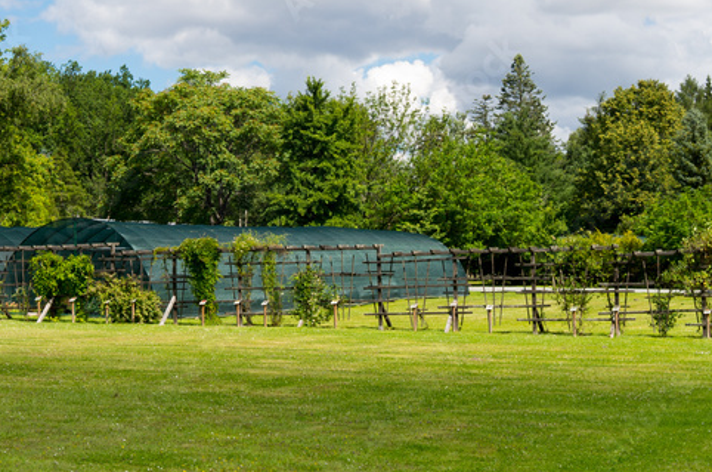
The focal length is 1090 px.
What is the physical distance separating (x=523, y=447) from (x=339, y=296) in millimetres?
22445

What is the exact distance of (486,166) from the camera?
5855 centimetres

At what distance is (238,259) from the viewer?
34.0 m

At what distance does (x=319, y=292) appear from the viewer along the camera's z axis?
109ft

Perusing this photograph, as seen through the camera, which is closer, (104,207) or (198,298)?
(198,298)

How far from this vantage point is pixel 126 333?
28.7 metres

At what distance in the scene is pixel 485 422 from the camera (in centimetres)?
1392

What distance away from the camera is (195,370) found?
774 inches

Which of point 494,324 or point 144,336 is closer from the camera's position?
point 144,336

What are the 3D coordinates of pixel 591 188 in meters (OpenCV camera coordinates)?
(15.74, -3.24, 74.42)

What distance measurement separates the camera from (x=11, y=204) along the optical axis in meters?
63.1

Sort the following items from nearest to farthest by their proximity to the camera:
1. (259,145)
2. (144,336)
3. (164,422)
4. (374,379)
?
(164,422)
(374,379)
(144,336)
(259,145)

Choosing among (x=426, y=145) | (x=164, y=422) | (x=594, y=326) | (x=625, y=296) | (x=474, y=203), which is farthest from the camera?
(x=426, y=145)

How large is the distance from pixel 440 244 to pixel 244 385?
117ft

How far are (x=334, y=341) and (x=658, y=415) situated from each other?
12859 millimetres

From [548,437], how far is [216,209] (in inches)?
2105

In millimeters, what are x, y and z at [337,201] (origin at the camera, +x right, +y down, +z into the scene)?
(-1052, -1898, 60339)

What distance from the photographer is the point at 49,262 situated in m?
34.6

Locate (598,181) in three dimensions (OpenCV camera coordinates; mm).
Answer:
(15958, -3668, 73154)

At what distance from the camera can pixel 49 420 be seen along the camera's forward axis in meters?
13.4

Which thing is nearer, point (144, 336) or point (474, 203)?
point (144, 336)

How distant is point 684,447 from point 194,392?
7.31 metres

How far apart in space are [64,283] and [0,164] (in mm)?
30501
